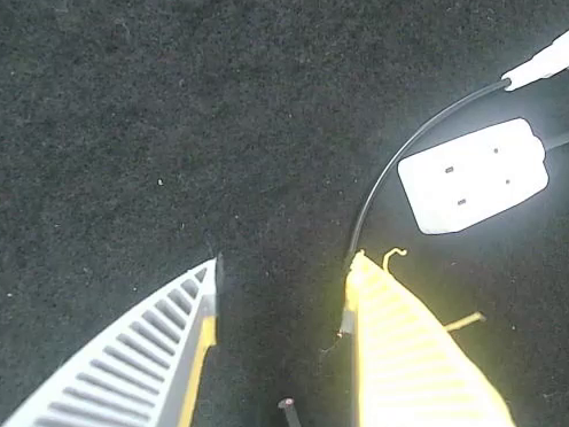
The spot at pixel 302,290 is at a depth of 179 mm.
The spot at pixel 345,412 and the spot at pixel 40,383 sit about 98 mm from each other.
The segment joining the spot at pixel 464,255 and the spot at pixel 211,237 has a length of 95 mm.
